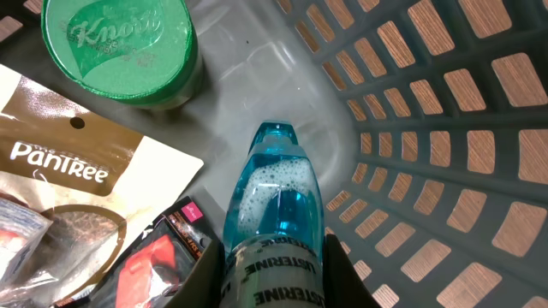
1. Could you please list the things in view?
Blue bottle, green-lidded container, packets, grey basket, gripper
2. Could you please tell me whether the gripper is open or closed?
The gripper appears to be closed around a bottle of blue liquid.
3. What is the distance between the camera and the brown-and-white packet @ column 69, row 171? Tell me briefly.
Roughly 183 mm from the viewpoint.
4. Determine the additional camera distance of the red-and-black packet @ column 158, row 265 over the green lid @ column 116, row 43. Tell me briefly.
78 mm more distance.
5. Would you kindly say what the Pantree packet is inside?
The Pantree packet is in a grey plastic basket with slotted sides.
